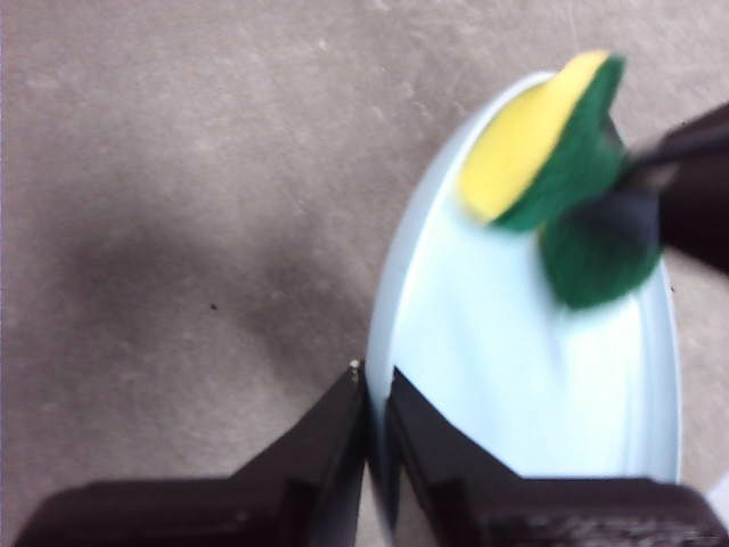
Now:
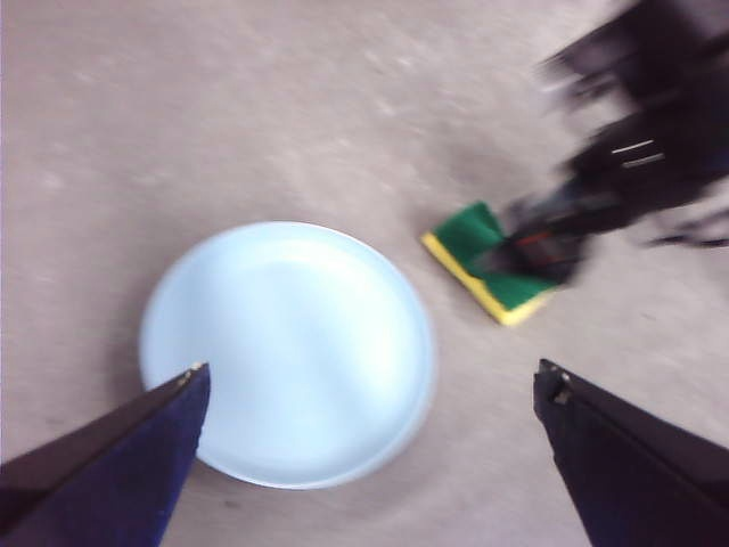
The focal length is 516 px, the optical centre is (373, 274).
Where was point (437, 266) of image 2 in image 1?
hidden
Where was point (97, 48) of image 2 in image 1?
out of view
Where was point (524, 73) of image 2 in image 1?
out of view
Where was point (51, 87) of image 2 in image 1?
out of view
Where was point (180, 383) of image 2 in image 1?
on the gripper
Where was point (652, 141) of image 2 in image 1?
out of view
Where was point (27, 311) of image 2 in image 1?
out of view
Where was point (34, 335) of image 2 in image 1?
out of view
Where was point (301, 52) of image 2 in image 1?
out of view
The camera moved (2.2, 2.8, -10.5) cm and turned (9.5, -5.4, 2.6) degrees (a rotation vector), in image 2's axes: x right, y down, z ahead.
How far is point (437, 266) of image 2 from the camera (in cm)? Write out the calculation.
Match in image 1: hidden, so can't triangulate
Estimated depth: about 46.0 cm
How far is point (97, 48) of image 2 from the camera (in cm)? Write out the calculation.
Match in image 1: out of view, so can't triangulate
Estimated depth: about 50.9 cm
